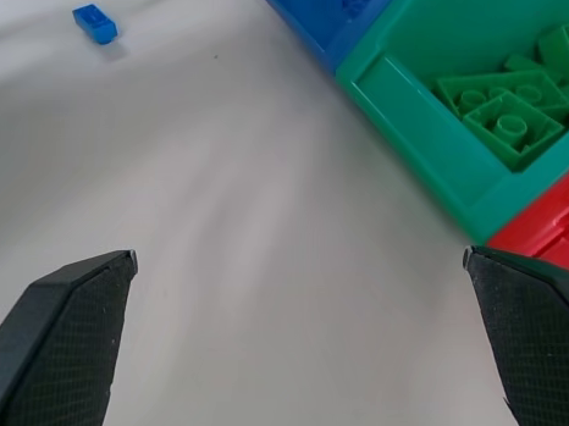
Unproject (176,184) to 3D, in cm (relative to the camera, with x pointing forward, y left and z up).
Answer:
(23.7, 5.3, 1.4)

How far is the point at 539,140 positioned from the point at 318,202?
0.100 m

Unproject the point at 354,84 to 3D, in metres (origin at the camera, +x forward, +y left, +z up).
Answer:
(0.238, -0.034, 0.063)

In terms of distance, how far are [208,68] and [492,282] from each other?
0.802ft

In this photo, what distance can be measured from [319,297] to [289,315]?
0.015 metres

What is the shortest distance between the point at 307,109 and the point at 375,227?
3.46 inches

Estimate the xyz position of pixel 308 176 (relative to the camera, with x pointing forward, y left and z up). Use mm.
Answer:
(242, -12, 18)

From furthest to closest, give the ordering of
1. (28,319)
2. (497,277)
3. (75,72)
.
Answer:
(75,72) > (497,277) > (28,319)

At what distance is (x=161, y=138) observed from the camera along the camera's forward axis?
0.257 m

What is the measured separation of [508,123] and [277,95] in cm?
12.6

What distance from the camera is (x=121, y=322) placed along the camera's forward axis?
95mm

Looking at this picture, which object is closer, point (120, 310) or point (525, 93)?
point (120, 310)

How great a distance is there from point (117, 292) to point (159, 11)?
0.294 meters

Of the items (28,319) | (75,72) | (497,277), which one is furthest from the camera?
(75,72)

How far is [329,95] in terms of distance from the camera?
28.2cm

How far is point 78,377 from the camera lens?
7.1 centimetres

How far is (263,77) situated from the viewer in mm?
294

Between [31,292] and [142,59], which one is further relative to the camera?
[142,59]

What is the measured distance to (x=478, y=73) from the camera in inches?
10.84

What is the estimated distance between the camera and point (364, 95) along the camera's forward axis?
0.771 ft

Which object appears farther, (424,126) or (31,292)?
(424,126)

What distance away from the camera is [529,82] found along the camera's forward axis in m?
0.258

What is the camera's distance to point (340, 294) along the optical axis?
20.1cm
